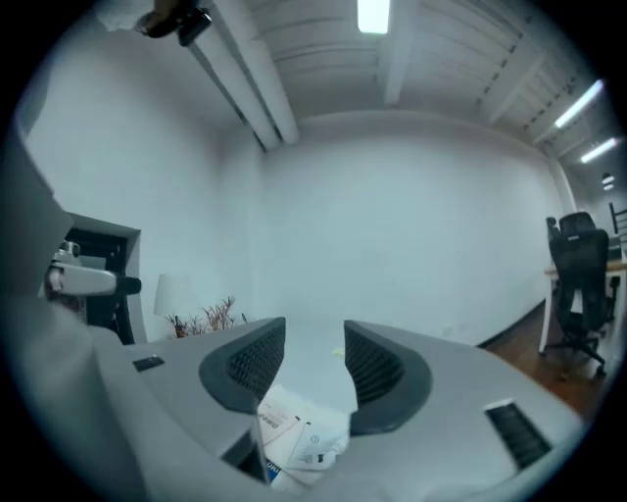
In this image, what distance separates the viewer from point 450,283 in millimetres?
941

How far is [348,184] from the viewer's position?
1.182m

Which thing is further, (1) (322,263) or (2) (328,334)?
(1) (322,263)

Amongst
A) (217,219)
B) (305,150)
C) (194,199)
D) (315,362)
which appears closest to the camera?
(315,362)

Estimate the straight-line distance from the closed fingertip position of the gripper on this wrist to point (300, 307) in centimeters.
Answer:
114.1

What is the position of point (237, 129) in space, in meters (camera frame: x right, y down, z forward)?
(-0.822, -1.260, 1.208)

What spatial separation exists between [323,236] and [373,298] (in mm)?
625

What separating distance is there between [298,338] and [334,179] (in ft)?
3.955

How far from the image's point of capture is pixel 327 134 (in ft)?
4.134

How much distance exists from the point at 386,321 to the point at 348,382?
0.854m

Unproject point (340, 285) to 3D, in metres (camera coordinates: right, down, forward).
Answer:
(0.198, 0.291, 1.117)

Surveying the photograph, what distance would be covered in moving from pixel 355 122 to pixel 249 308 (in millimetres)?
1974

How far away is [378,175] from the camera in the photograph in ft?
3.736

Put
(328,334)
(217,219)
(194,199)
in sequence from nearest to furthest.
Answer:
(328,334)
(194,199)
(217,219)

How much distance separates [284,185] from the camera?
129.2 centimetres

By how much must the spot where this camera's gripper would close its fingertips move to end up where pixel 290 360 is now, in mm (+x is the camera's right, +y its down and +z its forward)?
(-85, 366, 364)

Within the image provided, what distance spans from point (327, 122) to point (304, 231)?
46.77 inches

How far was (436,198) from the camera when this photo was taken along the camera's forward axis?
40.43 inches

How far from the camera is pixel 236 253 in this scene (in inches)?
41.44

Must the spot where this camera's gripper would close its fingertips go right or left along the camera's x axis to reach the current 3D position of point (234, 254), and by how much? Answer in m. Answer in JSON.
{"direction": "left", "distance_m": 0.613}

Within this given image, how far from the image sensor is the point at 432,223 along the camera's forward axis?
1.020 meters

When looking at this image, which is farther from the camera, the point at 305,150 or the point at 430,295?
the point at 305,150

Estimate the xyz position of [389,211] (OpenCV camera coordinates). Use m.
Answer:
(0.602, -0.300, 1.100)

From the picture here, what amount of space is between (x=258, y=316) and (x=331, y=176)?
4.196 ft

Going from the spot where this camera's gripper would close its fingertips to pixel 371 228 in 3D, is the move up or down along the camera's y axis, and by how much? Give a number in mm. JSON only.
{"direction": "up", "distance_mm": 207}

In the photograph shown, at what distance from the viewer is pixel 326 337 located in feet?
2.143

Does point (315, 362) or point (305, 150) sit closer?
point (315, 362)
